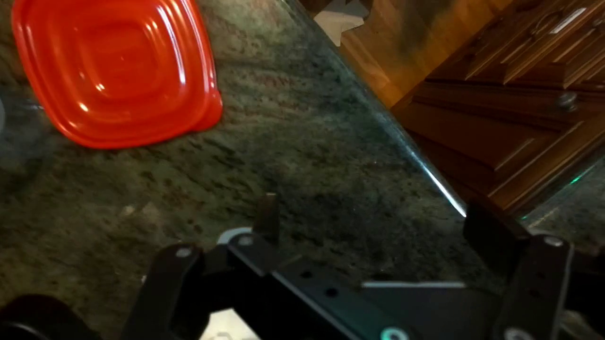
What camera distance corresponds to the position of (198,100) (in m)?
0.32

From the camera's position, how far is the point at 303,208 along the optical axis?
36.2cm

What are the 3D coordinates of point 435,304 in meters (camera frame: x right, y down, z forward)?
(0.033, 0.034, 0.089)

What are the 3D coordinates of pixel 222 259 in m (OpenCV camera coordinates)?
(-0.027, 0.029, 0.113)

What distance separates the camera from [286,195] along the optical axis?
14.08 inches

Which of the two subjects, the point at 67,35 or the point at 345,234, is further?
the point at 345,234

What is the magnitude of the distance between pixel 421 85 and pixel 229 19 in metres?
0.96

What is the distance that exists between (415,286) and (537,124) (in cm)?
56.6

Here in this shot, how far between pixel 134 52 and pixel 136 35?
0.58 inches

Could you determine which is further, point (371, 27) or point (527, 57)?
point (371, 27)

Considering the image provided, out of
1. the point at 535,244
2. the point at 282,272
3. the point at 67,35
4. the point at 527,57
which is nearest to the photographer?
the point at 282,272

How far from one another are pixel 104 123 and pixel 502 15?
1.17m

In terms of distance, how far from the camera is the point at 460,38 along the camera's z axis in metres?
1.22

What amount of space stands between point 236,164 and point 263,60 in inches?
4.09

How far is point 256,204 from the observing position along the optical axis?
358mm

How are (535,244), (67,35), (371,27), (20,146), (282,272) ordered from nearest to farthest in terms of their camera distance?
(282,272)
(535,244)
(67,35)
(20,146)
(371,27)

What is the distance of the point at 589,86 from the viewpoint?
1.703 feet

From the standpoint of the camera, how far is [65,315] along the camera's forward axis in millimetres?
362

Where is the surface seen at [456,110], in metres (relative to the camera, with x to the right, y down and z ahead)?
(0.351, -0.142, 0.804)

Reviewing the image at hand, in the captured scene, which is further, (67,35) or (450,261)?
(450,261)

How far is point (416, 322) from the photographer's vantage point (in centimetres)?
8.1

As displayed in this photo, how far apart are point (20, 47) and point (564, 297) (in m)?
0.39

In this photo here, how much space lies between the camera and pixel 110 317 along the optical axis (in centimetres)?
38.2
